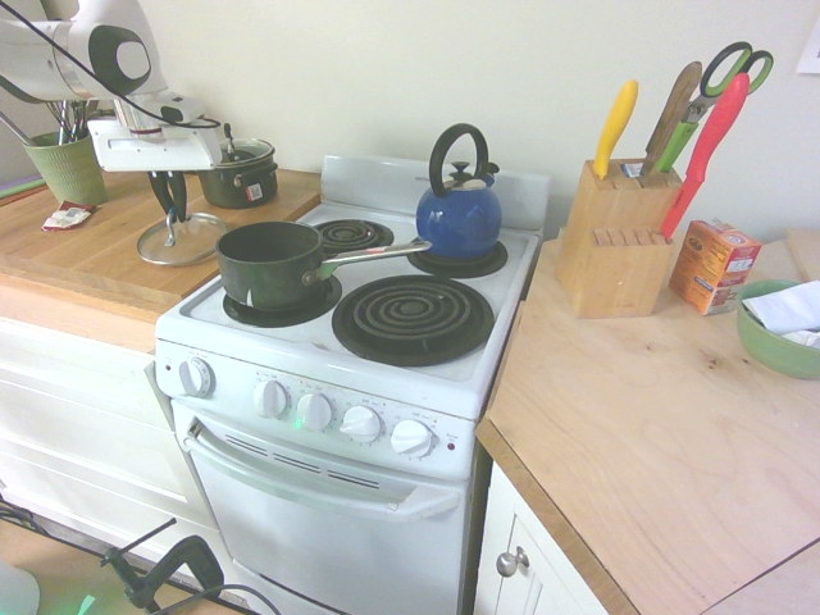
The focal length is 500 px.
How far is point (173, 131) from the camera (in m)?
0.77
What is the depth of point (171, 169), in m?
0.82
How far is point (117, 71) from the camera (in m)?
0.64
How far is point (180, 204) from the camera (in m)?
0.86
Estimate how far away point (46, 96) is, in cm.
66.7
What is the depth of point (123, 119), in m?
0.75
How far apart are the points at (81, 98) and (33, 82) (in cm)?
5.2
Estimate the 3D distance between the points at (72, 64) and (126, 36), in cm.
7.7
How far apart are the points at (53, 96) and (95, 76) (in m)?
0.09
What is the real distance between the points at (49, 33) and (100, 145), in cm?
20.4
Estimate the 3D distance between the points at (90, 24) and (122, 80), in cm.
6.7
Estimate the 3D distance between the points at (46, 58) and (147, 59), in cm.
12.1
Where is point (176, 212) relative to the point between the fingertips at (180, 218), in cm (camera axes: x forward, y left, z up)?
-1.9, -0.2, 0.8
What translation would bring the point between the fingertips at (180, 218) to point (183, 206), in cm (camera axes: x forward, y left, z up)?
-1.3, -1.3, 1.8
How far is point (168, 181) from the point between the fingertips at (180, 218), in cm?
7.3
